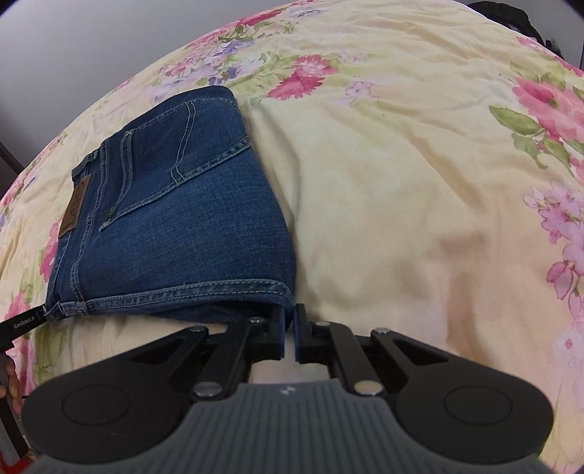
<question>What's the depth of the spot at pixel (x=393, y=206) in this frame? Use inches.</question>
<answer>6.3in.</answer>
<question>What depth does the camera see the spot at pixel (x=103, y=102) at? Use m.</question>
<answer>0.563m.</answer>
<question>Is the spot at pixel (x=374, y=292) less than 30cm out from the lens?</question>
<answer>Yes.</answer>
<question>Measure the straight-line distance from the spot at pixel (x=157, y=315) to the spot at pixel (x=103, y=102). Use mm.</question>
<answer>737mm.</answer>
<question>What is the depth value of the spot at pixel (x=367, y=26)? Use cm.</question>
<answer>34.0cm.</answer>
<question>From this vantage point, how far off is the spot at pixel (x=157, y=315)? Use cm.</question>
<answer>17.3cm.</answer>
